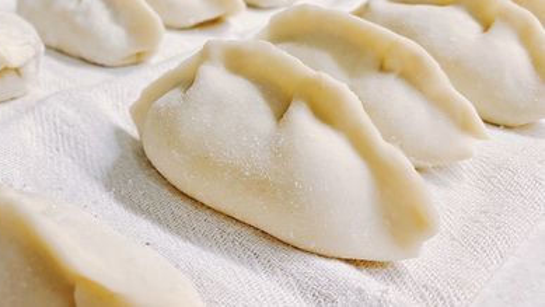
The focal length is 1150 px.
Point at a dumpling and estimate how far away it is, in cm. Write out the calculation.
Pixel: (283, 153)
Endpoints: (154, 83), (432, 234)
Apparent size = sqrt((432 - 154)^2 + (234 - 83)^2) = 316 px
True size ≈ 7.3 cm
Depth = focal length * true size / apparent size = 1150 * 7.3 / 316 = 26.6 cm
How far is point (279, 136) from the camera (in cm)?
26.7
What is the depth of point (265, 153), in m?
0.27
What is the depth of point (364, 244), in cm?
25.4
